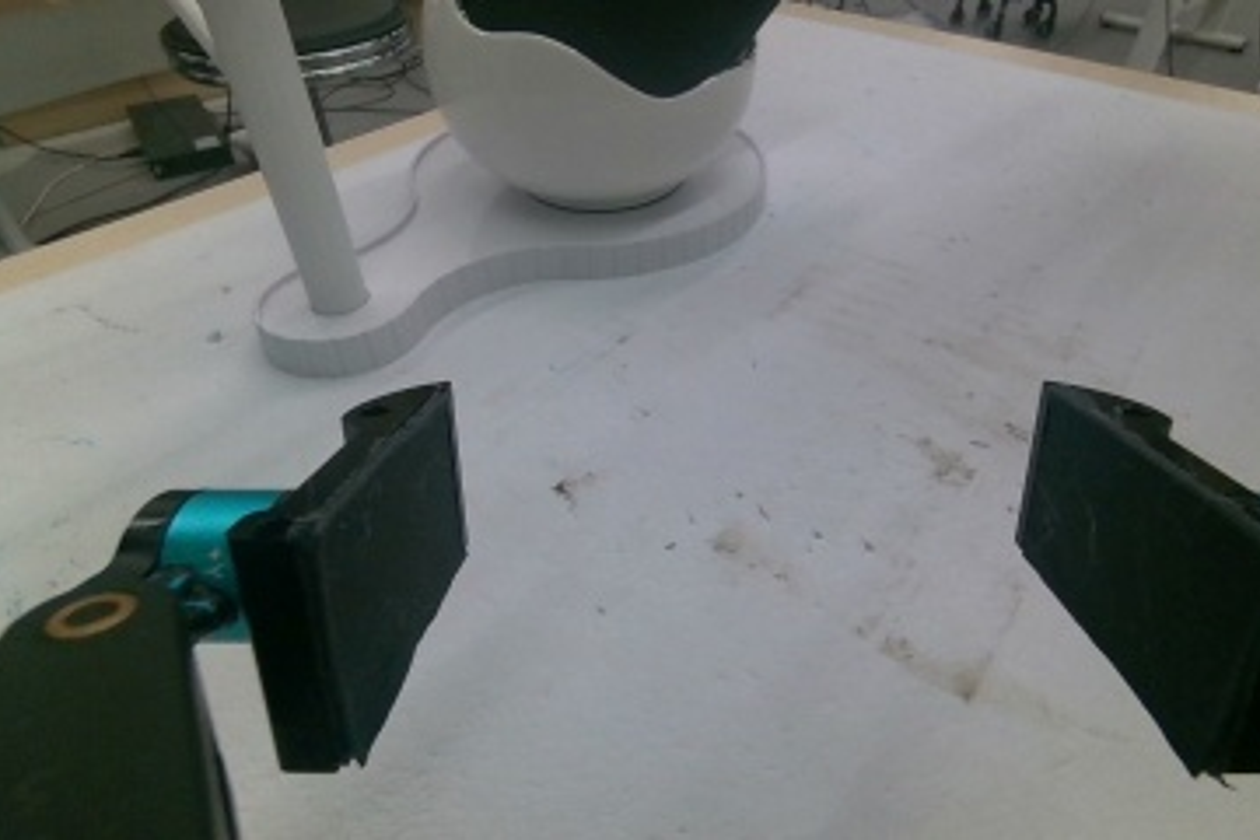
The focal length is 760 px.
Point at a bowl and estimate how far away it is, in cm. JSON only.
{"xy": [596, 145], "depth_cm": 28.3}
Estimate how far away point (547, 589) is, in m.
0.199
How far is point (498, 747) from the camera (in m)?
0.167
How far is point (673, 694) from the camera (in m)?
0.177
